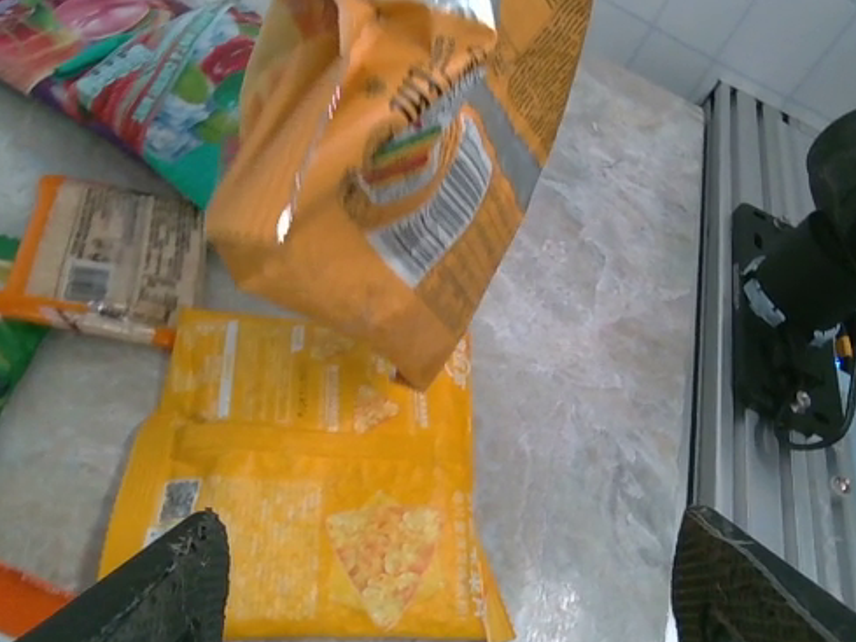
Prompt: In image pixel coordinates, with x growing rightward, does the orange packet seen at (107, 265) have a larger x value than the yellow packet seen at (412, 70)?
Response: no

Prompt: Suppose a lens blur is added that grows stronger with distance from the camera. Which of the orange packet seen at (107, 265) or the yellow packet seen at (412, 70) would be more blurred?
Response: the orange packet

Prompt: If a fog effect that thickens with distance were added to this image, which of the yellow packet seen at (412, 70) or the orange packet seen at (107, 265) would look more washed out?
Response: the orange packet

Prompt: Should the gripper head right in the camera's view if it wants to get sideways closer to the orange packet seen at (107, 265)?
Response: no

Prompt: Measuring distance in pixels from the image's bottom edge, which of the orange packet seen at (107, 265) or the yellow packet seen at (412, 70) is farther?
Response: the yellow packet

